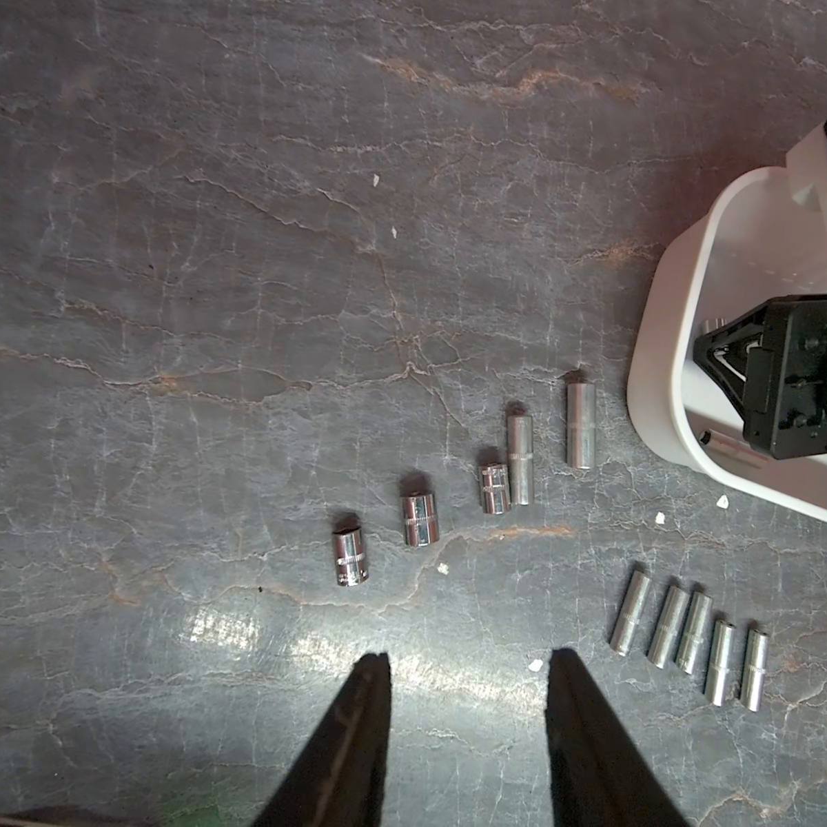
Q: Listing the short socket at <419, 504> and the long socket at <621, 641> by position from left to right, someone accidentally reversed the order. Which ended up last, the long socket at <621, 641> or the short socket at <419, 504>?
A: the short socket
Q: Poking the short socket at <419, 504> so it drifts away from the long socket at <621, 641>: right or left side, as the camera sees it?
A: right
